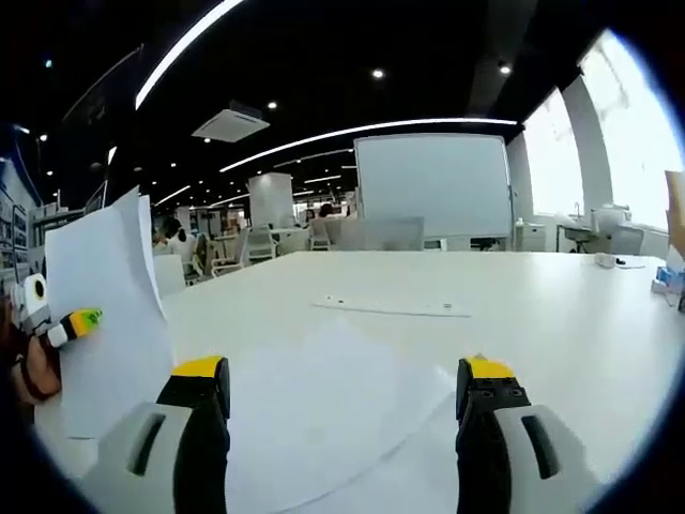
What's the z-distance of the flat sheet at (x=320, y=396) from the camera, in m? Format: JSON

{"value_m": 0.192}

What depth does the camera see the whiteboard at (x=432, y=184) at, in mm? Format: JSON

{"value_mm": 1110}

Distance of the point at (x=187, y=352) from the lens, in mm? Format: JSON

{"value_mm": 257}

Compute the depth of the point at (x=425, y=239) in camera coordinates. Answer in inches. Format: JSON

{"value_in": 46.5}

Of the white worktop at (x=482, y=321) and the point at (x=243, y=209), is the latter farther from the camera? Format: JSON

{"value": true}

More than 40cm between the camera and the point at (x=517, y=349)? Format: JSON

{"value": false}

